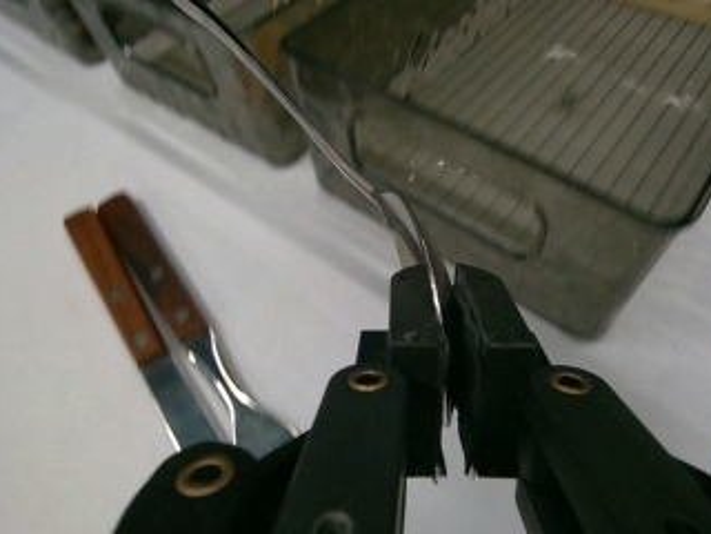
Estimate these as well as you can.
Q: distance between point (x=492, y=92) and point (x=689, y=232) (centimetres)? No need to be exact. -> 13 centimetres
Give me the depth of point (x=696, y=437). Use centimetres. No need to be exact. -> 16 centimetres
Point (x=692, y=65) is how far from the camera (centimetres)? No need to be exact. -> 26 centimetres
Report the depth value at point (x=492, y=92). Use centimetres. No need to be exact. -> 27 centimetres
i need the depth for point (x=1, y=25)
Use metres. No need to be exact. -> 0.38 metres
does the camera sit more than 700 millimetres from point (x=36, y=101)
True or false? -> False
